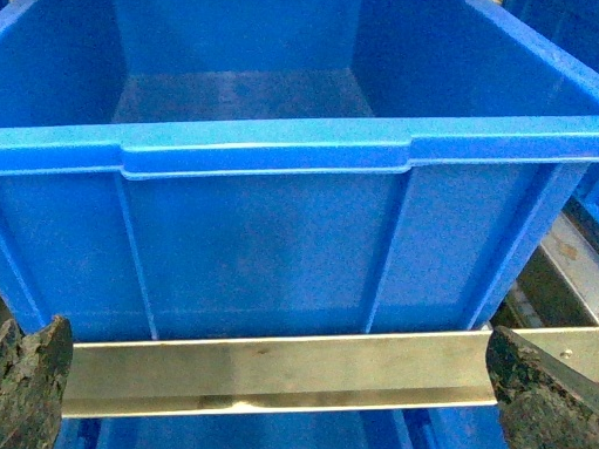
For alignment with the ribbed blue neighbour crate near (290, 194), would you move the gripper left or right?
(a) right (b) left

a

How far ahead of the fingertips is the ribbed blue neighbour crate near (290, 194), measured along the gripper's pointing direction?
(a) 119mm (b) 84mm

a

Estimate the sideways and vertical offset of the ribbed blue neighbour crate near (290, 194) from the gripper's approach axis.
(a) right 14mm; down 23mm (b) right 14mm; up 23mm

a

